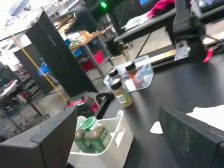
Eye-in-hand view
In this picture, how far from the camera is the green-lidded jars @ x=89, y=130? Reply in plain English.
About 14.6 in.

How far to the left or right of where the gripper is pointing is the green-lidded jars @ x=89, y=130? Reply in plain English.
1.9 in to the left, roughly.

